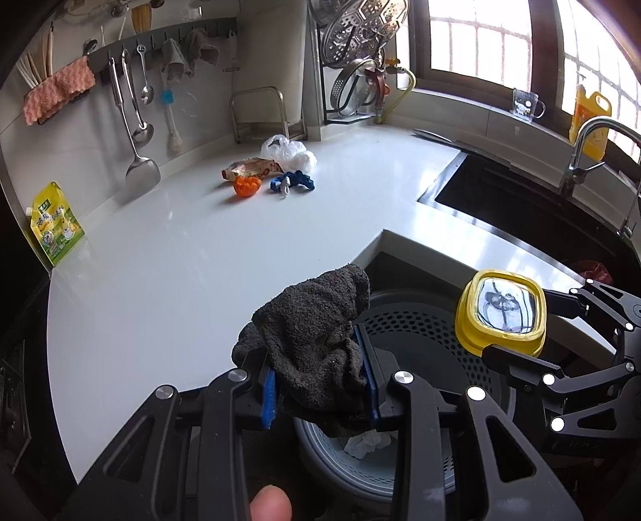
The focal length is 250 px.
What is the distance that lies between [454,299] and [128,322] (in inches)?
16.09

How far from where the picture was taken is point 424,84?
2.126 ft

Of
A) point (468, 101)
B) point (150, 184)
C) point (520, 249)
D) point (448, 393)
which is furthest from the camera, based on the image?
point (468, 101)

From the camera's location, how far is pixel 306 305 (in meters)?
0.093

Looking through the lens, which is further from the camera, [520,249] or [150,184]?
[150,184]

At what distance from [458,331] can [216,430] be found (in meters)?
0.143

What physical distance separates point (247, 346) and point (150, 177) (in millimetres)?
592

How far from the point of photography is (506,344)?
0.109 m

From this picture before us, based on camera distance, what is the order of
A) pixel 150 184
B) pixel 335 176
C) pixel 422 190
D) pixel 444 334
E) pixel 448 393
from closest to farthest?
pixel 448 393 → pixel 444 334 → pixel 422 190 → pixel 335 176 → pixel 150 184

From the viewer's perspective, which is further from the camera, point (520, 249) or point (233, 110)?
point (233, 110)

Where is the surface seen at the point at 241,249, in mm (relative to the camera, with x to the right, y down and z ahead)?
(-97, -22, 290)

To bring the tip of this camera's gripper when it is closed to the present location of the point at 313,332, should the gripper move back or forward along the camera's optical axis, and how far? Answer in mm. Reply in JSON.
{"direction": "back", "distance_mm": 40}

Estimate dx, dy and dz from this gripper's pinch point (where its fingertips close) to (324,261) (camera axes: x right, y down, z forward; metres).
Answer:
(0.004, -0.041, 0.133)

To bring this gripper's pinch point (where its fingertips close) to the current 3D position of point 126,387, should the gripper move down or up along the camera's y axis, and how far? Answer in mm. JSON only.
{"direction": "down", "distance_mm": 81}

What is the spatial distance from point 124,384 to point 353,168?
0.485 meters

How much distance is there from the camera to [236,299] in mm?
235

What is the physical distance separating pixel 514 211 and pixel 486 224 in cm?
36.8

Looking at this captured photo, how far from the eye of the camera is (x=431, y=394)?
0.067m

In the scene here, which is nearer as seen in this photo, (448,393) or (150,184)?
(448,393)

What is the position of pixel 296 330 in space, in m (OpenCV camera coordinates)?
(-0.009, 0.023, 0.088)

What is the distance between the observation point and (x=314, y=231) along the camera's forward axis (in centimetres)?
30.4

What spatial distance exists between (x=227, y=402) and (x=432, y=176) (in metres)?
0.474

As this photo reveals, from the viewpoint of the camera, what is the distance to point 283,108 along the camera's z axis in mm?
491

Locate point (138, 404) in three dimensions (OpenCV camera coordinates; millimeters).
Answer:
(-166, 124, 151)

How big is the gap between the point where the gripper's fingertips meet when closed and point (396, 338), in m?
0.280

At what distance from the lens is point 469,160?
20.87 inches

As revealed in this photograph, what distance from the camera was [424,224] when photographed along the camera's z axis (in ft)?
0.989
